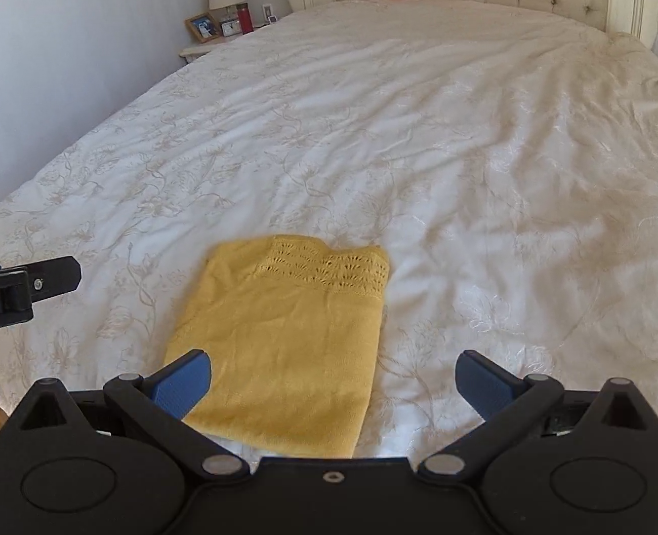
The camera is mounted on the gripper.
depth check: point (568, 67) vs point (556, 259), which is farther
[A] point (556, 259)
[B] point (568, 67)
[B]
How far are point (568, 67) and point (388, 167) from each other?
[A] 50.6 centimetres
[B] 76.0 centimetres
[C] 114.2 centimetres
[B]
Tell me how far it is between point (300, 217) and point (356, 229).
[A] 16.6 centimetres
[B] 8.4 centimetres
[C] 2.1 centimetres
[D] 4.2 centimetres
[B]
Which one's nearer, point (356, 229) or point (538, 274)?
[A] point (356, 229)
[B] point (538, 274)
[B]
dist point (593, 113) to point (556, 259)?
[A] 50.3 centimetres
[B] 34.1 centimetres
[A]
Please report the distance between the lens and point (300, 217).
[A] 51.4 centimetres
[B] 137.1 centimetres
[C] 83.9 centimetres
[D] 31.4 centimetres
[A]
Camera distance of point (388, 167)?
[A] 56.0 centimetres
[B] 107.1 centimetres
[A]
